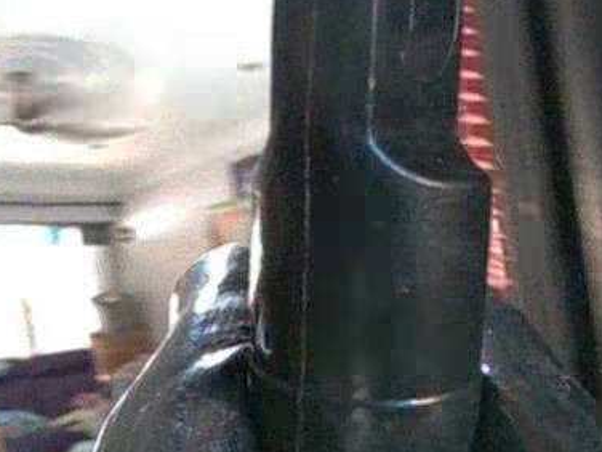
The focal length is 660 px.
Query: Find the real distance, not the image one, between the surface at (330,443) and the surface at (183,351).
Result: 18mm.
Query: How far back from the lens is the surface at (285,286)?
Result: 60mm.
Query: camera to the surface at (450,423) distance pls
Result: 60mm.
Query: Is the surface at (183,351) at less than 100mm from the camera?
Result: Yes.
Query: Estimate depth: the surface at (288,230).
Result: 60mm.
Query: What's the range from the camera to the surface at (337,379)?
Result: 59mm.
Query: the depth at the surface at (240,431)?
Result: 59mm.
Query: What's the camera depth reading for the surface at (330,443)?
Result: 60mm.
